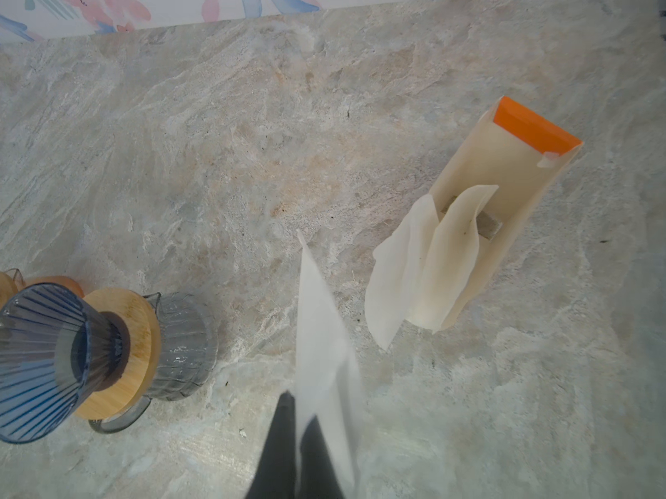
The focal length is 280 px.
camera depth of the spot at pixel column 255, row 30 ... 407 millimetres
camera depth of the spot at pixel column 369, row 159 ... 343 millimetres
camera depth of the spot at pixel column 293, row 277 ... 320 millimetres
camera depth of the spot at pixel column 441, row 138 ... 339 millimetres
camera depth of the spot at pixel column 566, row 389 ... 276 millimetres
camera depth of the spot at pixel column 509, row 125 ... 203 millimetres
